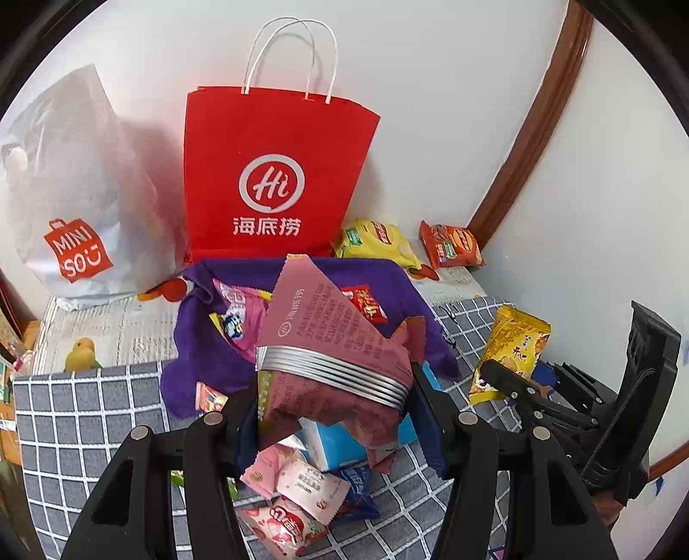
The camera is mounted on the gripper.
What's the distance to pixel (330,483) from the camera position?
20.8 cm

Find the distance between the maroon hotpot packet at (339,344) and the purple cloth at (206,362).
22.8 cm

which one closer to camera, the maroon hotpot packet at (339,344) or the purple cloth at (206,362)?
the maroon hotpot packet

Give me the range from the camera to pixel (413,342).
11.4 cm

What's the camera's distance to pixel (215,310)?
32.8 cm

Which would the camera see as farther away: pixel (376,490) or pixel (166,142)?
pixel (166,142)

Am I right that pixel (249,516) is closer to the camera than pixel (468,268), or not?
yes

What's the distance between pixel (166,142) and pixel (376,490)?
52.6 cm

